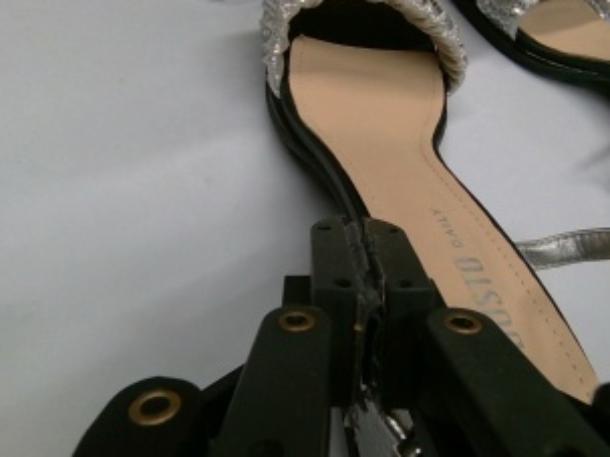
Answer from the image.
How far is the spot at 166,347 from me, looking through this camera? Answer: 13.5 centimetres
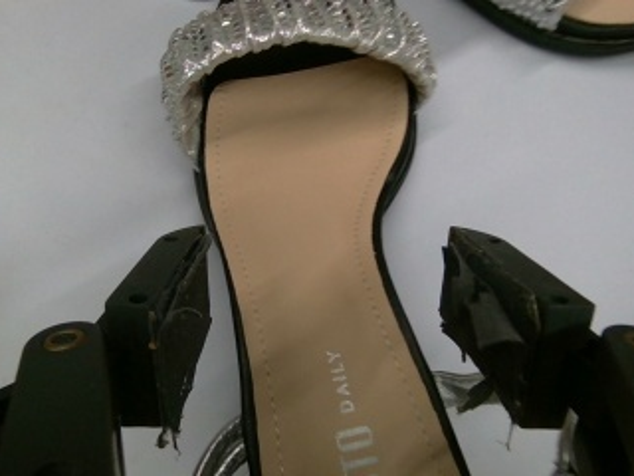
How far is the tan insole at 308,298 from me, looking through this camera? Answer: 12.6 centimetres
